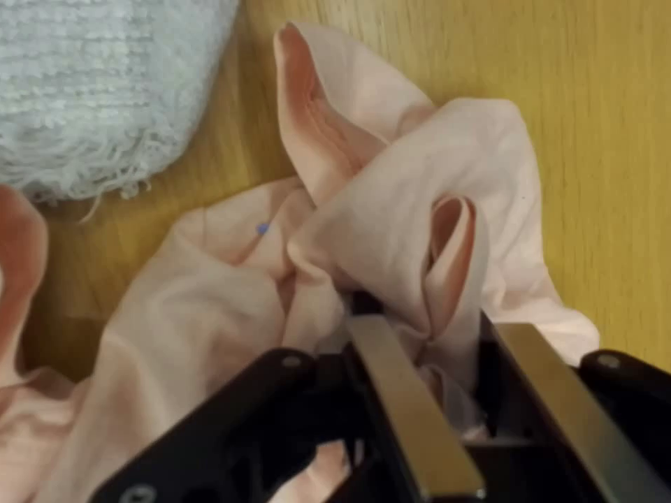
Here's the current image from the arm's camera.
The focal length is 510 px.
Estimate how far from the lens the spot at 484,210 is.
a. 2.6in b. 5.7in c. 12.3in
b
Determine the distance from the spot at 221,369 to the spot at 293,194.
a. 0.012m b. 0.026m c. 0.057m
c
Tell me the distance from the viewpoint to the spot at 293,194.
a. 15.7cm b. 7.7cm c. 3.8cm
a
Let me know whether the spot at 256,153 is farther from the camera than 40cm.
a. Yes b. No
b
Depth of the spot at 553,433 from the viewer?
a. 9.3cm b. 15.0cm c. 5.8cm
a
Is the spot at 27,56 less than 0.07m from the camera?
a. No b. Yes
a
